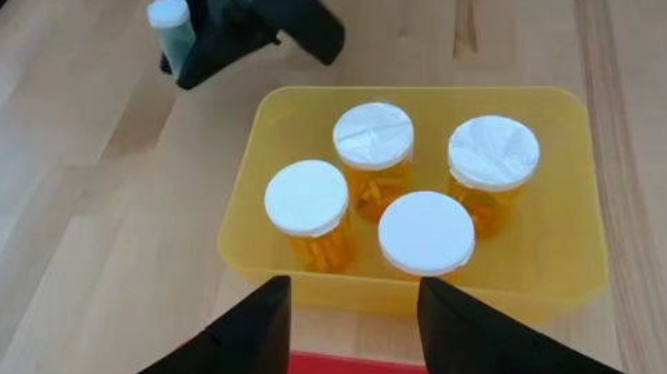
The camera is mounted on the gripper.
If the photo is flipped horizontally, on which side of the bottle at (169, 8) would the white cap at (495, 145) appear: left or right?
[a] right
[b] left
Answer: b
If the white cap at (495, 145) is tapped gently on its right side as the camera sees it, so it shifts a bit, are the bottle at (169, 8) and the white cap at (495, 145) closer together or further apart afterwards?
[a] further apart
[b] closer together
Answer: b
If an object sitting exactly at the photo's centre swapped places with the yellow bin at (535, 272), which way would that object move, right or left?
[a] left
[b] right
Answer: b
Suppose the yellow bin at (535, 272) gets bumped rightward in the photo. Does that move it toward the centre?
[a] no
[b] yes
Answer: a
